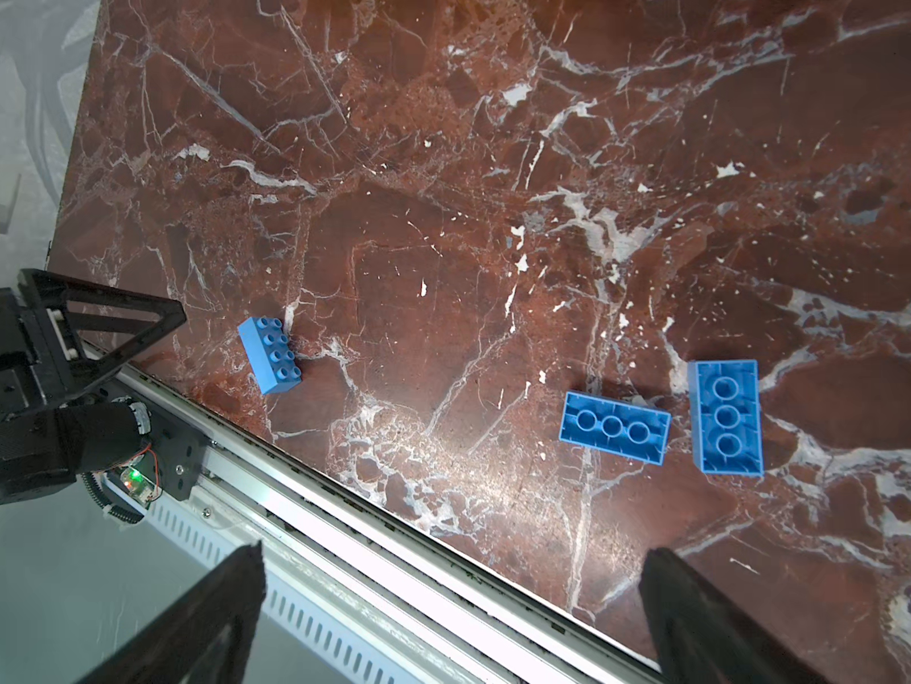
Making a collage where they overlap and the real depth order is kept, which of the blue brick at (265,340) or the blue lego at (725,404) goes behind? the blue brick
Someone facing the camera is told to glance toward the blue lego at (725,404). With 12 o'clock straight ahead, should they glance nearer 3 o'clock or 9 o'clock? 9 o'clock
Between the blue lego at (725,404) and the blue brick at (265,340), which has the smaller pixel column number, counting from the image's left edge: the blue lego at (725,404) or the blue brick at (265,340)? the blue brick
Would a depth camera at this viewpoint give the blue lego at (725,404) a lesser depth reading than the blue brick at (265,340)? yes
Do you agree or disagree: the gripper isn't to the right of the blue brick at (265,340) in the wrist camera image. disagree
